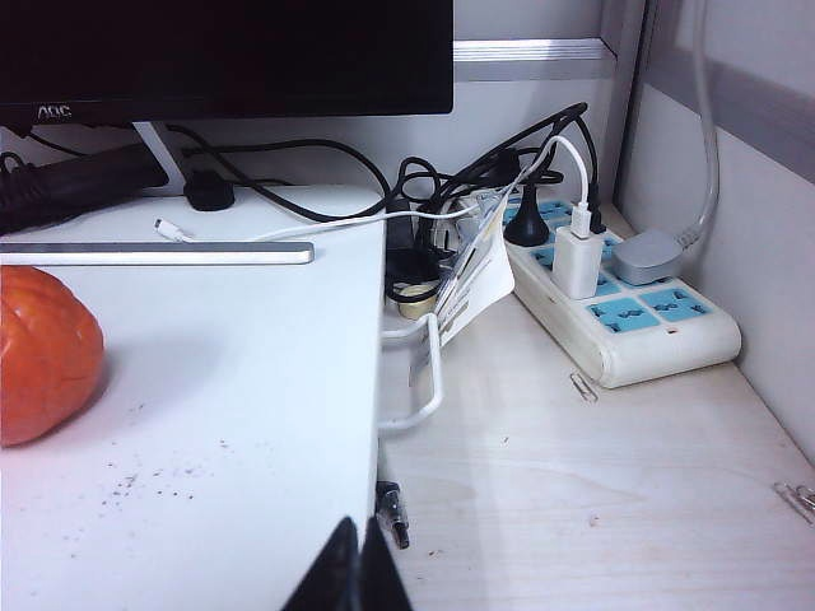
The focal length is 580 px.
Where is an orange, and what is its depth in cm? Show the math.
Location: (45, 350)
Edges: (53, 275), (53, 430)
Size in pixels = 430 - 275 = 155 px
Actual size ~ 6.7 cm
Distance from the camera = focal length * actual size / size in pixels = 580 * 6.7 / 155 = 25.1 cm
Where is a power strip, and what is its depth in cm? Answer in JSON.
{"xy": [624, 307], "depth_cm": 38.1}
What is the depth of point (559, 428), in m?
0.337
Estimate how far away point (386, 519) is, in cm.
28.0
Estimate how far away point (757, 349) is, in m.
0.364
